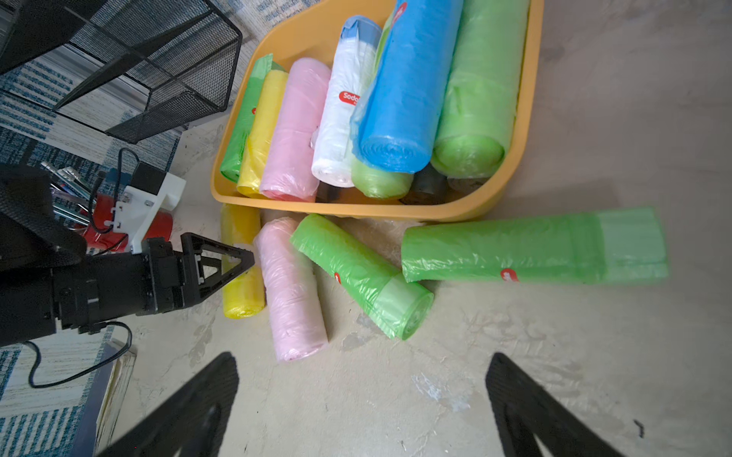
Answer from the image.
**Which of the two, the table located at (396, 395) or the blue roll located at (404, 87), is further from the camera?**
the table

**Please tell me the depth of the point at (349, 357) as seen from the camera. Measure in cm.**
25.1cm

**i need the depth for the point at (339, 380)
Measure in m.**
0.250m

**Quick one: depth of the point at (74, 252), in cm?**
20.6cm

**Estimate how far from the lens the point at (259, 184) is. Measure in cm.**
26.0cm

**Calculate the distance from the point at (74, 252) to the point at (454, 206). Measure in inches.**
11.6in

